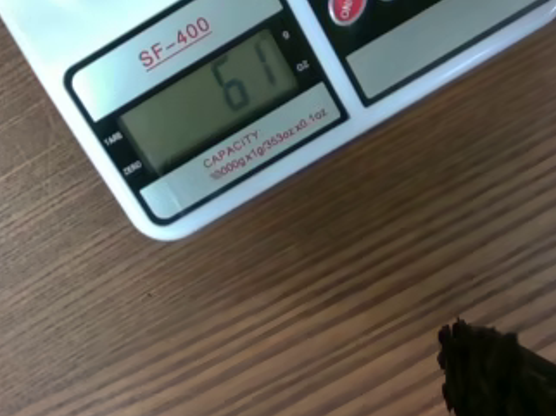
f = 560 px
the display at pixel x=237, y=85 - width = 0.8 in
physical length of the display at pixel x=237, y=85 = 2.0 in
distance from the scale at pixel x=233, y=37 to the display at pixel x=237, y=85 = 0.5 in
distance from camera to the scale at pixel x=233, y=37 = 6.4 in
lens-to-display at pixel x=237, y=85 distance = 6.5 in
